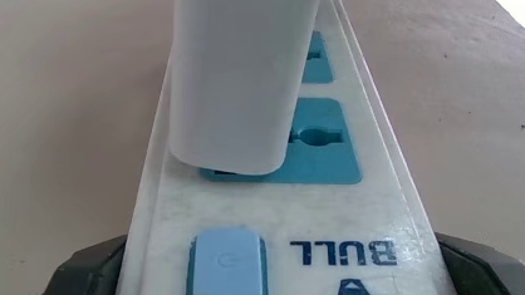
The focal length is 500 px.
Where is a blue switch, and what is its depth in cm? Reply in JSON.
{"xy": [229, 278], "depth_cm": 8.0}
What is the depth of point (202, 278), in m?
0.079
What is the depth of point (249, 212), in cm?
9.5
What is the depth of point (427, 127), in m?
0.180
